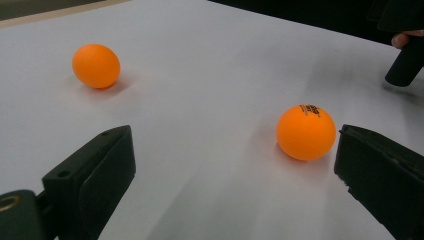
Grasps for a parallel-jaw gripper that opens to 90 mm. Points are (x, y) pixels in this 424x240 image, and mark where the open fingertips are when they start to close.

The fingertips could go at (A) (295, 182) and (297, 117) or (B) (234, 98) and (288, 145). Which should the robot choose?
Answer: A

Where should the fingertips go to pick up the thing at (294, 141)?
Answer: [[245, 122], [356, 156]]

